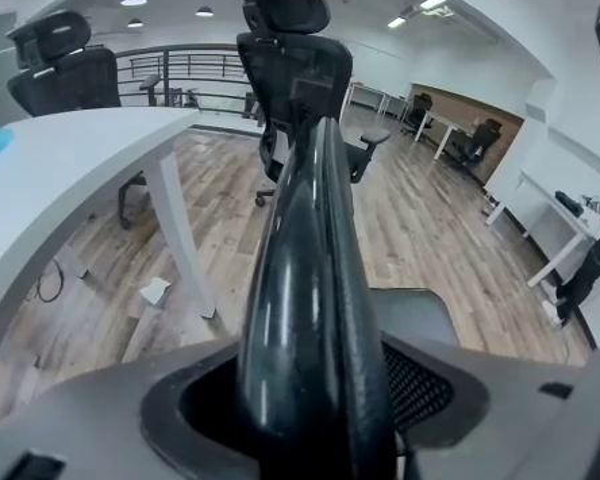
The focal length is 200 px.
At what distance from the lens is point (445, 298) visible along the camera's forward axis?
1104 millimetres

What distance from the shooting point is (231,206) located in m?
1.40

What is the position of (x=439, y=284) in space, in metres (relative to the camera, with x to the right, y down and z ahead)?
(0.929, 0.306, 1.177)

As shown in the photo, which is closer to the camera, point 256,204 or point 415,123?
point 256,204

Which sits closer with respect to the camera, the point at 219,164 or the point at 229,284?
the point at 229,284

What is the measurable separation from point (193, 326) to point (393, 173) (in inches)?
101.72

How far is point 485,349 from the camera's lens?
86.3 cm

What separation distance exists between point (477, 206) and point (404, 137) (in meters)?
2.87

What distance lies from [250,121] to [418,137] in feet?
13.58

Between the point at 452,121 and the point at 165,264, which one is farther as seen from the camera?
the point at 452,121

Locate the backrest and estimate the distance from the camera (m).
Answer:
[284,69], 0.581 m

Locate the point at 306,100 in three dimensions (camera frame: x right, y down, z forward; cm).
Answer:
(1.6, -50.7, 65.5)

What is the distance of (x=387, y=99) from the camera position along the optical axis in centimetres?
503.1

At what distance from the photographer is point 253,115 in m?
2.63

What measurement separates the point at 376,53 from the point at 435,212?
586.1cm

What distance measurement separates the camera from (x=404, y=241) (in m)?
1.43

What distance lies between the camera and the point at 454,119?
3580 millimetres

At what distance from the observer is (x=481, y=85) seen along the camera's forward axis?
263.4 centimetres
